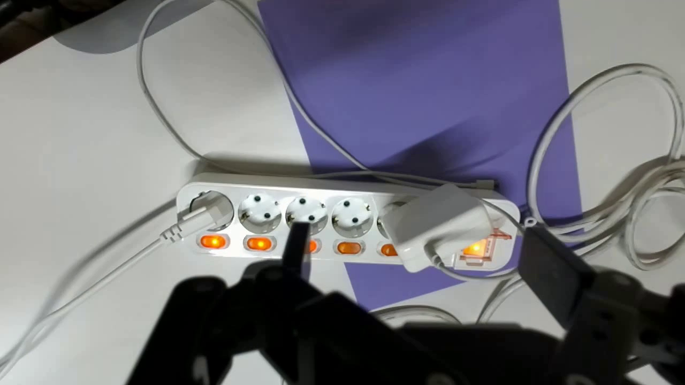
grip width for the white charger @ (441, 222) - 7 cm
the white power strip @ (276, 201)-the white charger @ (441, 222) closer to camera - the white charger
